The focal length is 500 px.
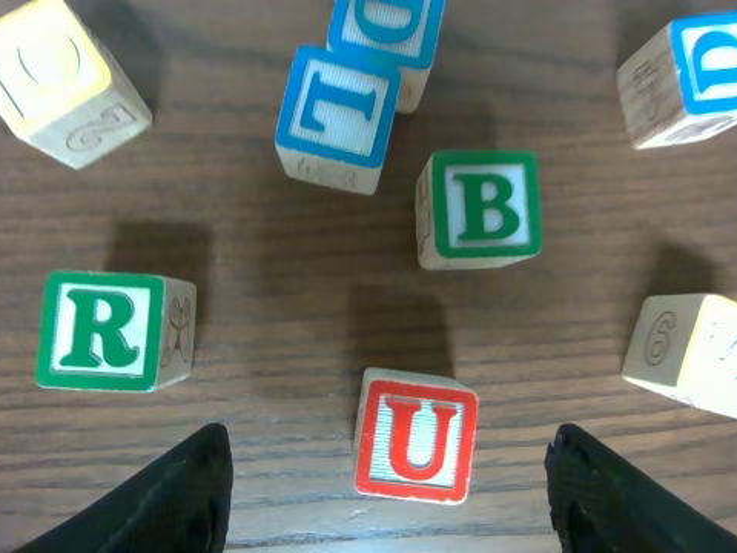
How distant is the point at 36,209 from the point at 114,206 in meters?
0.024

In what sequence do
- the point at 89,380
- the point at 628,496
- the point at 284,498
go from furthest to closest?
the point at 284,498, the point at 89,380, the point at 628,496

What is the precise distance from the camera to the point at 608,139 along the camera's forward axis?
0.171 metres

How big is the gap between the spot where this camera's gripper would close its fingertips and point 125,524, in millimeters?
47

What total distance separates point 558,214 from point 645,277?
1.47 inches

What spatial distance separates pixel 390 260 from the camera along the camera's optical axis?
0.164 metres

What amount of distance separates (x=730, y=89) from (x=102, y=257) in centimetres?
19.7

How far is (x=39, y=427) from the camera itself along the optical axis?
15.4cm

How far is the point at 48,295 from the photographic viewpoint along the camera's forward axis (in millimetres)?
129

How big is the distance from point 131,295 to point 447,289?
0.093 metres

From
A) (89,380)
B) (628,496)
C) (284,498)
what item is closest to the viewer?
(628,496)

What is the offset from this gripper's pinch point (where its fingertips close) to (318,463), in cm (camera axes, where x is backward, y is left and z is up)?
(-6.2, 1.8, -2.5)

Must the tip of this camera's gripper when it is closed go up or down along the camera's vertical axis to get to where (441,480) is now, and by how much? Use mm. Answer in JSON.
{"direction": "down", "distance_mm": 20}

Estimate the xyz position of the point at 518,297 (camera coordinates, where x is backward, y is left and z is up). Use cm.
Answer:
(-16.5, -5.0, -0.7)

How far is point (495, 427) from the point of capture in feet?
0.528

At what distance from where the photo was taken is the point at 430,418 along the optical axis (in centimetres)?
13.0

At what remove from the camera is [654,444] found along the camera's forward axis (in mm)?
163

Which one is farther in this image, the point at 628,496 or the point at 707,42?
the point at 707,42

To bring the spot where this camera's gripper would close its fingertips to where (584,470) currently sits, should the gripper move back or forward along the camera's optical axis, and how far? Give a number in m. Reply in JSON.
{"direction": "back", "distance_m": 0.017}

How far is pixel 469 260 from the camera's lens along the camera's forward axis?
0.451 feet

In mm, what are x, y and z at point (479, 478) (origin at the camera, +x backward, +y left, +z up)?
(-160, -36, -65)

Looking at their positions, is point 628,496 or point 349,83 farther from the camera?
point 349,83

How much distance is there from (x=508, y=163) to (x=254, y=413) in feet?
0.352

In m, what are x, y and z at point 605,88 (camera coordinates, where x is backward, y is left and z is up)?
(-0.172, -0.084, 0.066)

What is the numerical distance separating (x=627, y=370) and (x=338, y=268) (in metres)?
0.101

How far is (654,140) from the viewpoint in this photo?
16.4 centimetres

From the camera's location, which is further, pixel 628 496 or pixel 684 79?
pixel 684 79
